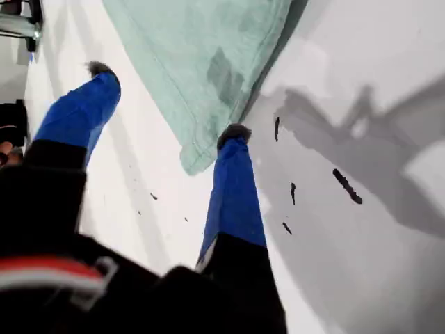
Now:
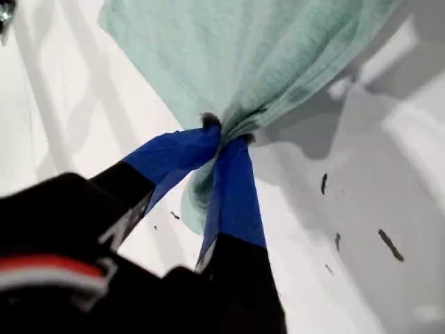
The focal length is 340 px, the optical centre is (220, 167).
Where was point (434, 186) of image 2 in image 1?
[377, 99]
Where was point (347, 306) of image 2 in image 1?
[308, 275]
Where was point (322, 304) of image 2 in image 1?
[284, 276]
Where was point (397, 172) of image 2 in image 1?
[335, 93]
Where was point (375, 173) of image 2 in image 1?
[314, 101]
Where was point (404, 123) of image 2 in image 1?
[334, 28]
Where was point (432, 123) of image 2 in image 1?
[363, 18]
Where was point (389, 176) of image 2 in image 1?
[328, 100]
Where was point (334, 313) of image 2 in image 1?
[297, 285]
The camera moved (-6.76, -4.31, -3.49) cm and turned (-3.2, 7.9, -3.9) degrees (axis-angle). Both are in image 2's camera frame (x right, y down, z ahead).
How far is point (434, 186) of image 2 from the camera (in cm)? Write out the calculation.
Match in image 1: (377, 99)
Lens distortion: small
Without the rotation = (377, 99) rotated by (3.2, -7.9, 3.9) degrees = (329, 92)
Parallax in x = 329 − 434 = -105 px
Pixels from centre = 329 − 220 = 109 px
Depth = (focal length × move right − pixels from centre × move ahead) ÷ parallax = (340 × (-6.76) − 109 × (-3.49)) ÷ (-105) = (-2298.4 − (-380.41)) ÷ (-105) = -1917.99 ÷ (-105) = 18.3 cm
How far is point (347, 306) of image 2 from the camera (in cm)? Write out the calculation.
Match in image 1: (308, 275)
Lens distortion: small
Without the rotation = (308, 275) rotated by (3.2, -7.9, 3.9) degrees = (252, 256)
Parallax in x = 252 − 347 = -95 px
Pixels from centre = 252 − 220 = 32 px
Depth = (focal length × move right − pixels from centre × move ahead) ÷ parallax = (340 × (-6.76) − 32 × (-3.49)) ÷ (-95) = (-2298.4 − (-111.68)) ÷ (-95) = -2186.72 ÷ (-95) = 23.0 cm
